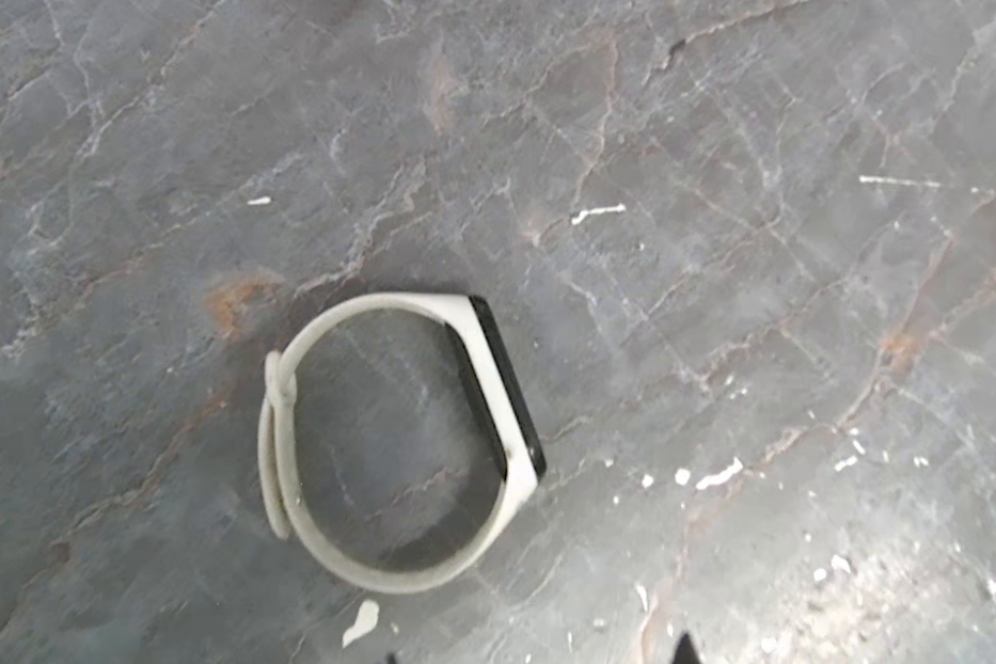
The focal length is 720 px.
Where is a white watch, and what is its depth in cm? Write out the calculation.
Position in the image: (468, 318)
Edges: (262, 491), (521, 395)
Span in pixels = sqrt((521 - 262)^2 + (491 - 395)^2) = 276 px
Physical span: about 6.9 cm
Distance from the camera = focal length * physical span / span in pixels = 720 * 6.9 / 276 = 18.0 cm
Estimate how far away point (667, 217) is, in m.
0.20
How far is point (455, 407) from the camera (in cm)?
18.8
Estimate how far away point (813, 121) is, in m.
0.21
